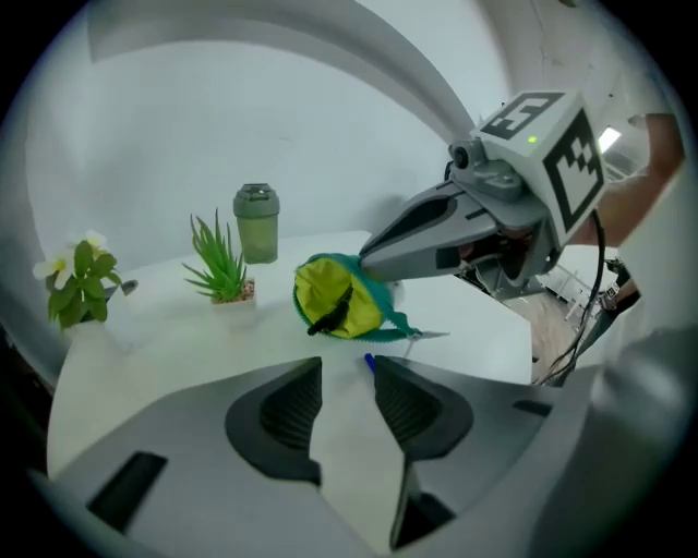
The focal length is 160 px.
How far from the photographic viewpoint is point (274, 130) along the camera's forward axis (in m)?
0.340

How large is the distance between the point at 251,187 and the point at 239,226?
72 millimetres

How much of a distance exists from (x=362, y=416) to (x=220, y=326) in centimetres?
19.3

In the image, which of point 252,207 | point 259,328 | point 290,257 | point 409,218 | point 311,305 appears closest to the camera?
point 409,218

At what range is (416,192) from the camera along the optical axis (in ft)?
2.739

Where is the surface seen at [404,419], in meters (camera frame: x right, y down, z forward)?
(0.029, 0.073, 0.066)

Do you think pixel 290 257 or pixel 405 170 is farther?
pixel 405 170

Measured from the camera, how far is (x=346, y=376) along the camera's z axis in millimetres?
153

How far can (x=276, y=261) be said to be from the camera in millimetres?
337

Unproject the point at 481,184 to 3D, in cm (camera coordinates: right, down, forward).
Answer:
(8.7, -6.0, 8.2)

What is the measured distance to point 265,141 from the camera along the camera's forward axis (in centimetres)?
34.4

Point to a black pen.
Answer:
[332, 316]

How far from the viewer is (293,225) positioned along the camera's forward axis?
533 millimetres

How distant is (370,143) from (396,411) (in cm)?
74.7

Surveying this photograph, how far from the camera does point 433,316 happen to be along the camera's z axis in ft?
0.819

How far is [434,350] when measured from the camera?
19.2cm

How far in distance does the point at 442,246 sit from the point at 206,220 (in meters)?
0.533

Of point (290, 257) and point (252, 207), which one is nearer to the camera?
point (252, 207)
